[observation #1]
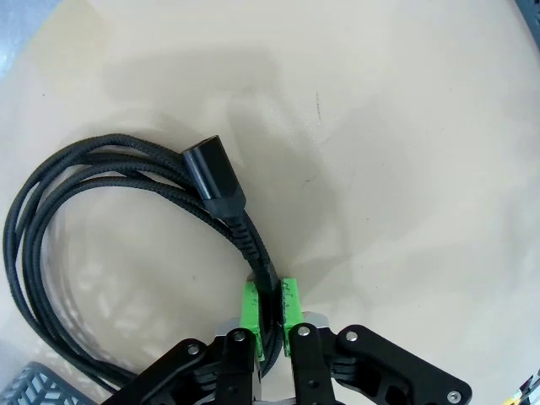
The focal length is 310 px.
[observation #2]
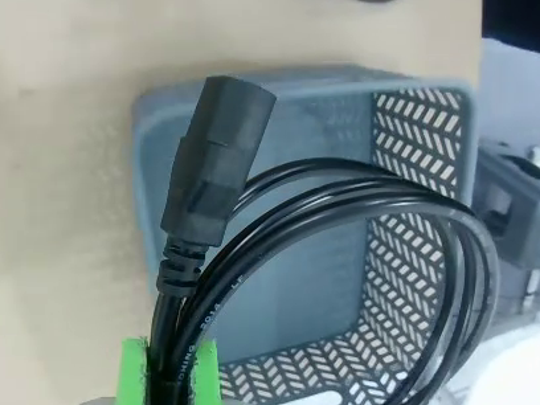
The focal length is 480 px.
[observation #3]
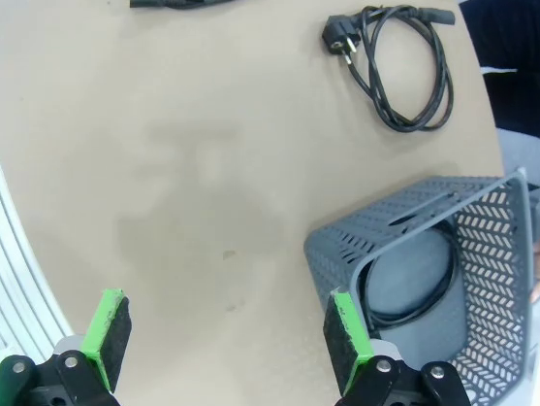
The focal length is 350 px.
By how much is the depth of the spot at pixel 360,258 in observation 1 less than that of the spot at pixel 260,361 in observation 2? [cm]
31.5 cm
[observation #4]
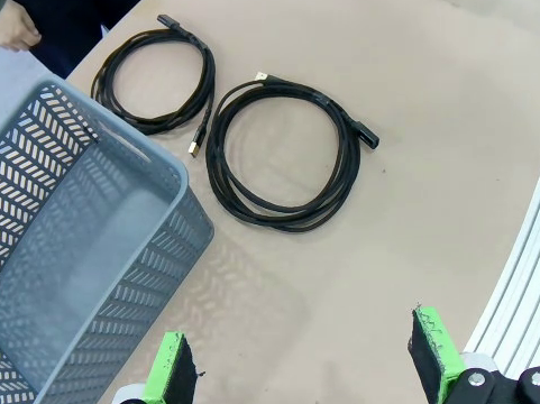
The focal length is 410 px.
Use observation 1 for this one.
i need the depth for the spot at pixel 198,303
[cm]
15.7 cm
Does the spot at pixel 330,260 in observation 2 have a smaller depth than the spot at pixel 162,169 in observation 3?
No
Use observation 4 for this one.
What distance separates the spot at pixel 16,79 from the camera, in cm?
156.5 cm
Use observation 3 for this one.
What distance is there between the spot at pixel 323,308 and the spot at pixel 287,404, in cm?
13.9 cm
